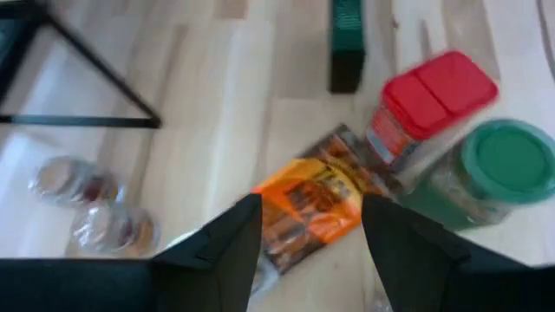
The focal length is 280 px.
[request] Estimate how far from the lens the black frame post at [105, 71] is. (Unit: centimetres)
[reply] 20.9 cm
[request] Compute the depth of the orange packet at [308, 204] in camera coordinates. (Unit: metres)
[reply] 0.225 m
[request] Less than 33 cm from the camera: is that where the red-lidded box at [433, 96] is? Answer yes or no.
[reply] yes
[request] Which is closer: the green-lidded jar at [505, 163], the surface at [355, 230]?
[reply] the green-lidded jar at [505, 163]
